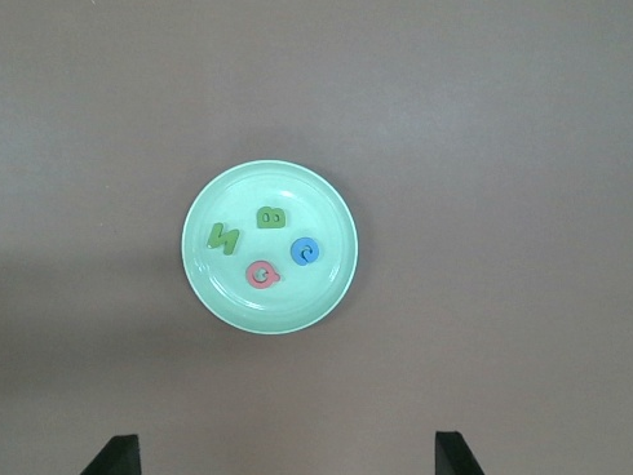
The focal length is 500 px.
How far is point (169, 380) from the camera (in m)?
0.614
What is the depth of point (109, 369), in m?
0.612
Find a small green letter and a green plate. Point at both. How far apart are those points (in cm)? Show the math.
Small green letter: pixel (218, 239), depth ≈ 57.8 cm
Green plate: pixel (270, 239), depth ≈ 58.3 cm
Gap in the image plane ≈ 5.9 cm
Depth gap = 58.3 - 57.8 = 0.5 cm
Distance = √(gap in the image plane² + depth gap²) = √(5.9² + 0.5²) = 5.9 cm
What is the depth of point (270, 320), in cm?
58.5
